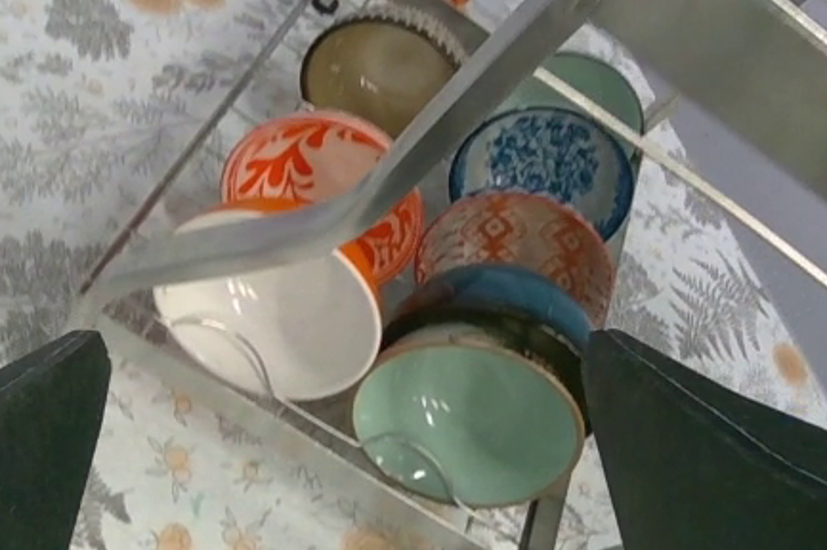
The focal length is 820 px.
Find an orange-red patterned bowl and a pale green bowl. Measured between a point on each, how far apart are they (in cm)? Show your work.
Orange-red patterned bowl: at (308, 153), depth ≈ 45.3 cm
Pale green bowl: at (466, 417), depth ≈ 45.3 cm
Gap across the image ≈ 16.9 cm
Depth gap = 45.3 - 45.3 = 0.0 cm
Distance = √(gap across the image² + depth gap²) = √(16.9² + 0.0²) = 16.9 cm
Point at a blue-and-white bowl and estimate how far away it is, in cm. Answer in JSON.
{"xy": [539, 149], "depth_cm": 51.0}
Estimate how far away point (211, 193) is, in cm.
53.2
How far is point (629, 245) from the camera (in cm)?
70.5
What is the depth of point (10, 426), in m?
0.11
